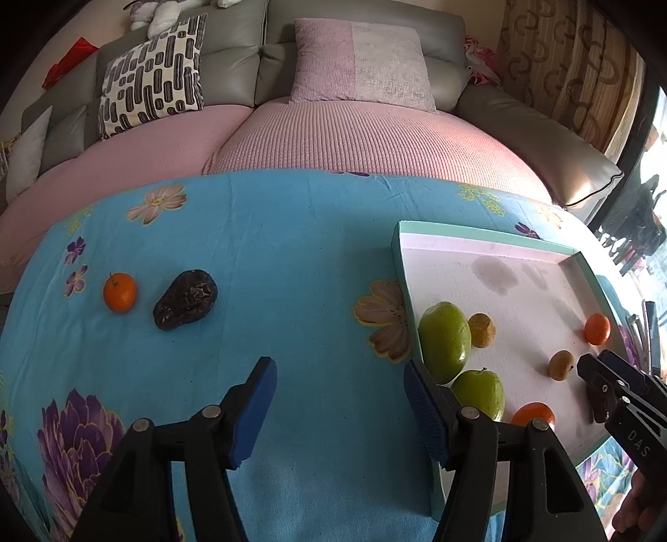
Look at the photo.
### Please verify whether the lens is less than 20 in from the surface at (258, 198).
yes

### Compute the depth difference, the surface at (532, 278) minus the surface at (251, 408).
It's 5.9 in deeper.

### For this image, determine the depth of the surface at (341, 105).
18.7 in.

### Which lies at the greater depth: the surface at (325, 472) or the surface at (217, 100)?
I'd go with the surface at (217, 100).

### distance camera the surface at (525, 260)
About 9.5 in from the camera.

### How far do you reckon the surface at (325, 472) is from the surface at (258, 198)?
approx 10.1 in

